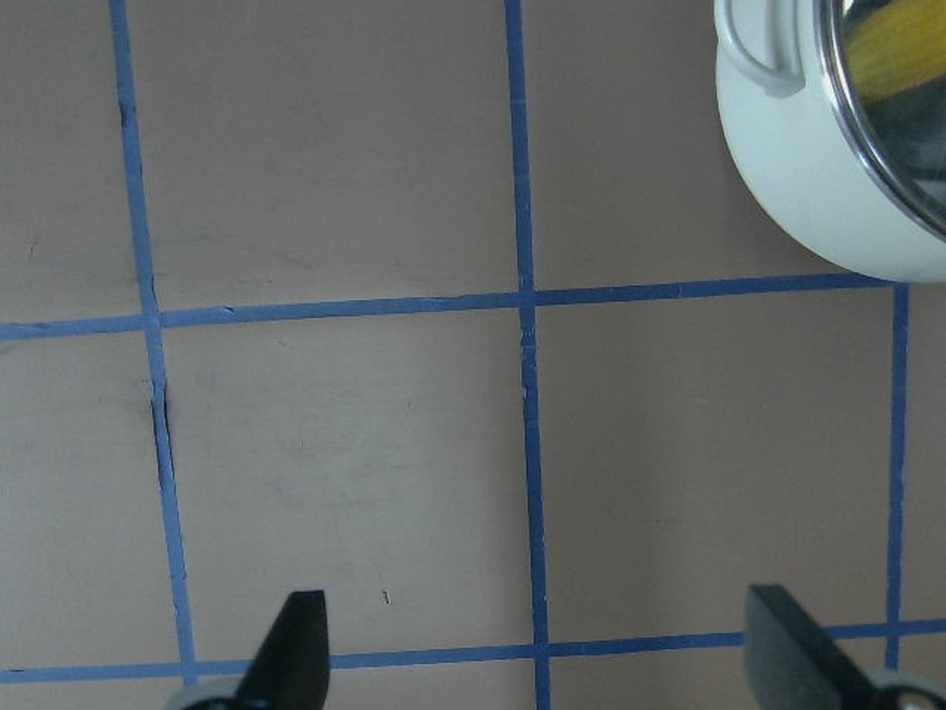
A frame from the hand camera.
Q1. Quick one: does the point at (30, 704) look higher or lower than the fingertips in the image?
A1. lower

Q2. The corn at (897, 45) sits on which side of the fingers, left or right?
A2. right

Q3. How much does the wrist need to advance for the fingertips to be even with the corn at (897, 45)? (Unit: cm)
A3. 19.3

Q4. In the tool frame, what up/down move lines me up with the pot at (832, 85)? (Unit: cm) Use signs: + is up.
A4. 15.8

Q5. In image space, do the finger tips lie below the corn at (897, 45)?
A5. yes

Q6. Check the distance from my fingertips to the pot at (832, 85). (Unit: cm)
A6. 25.5

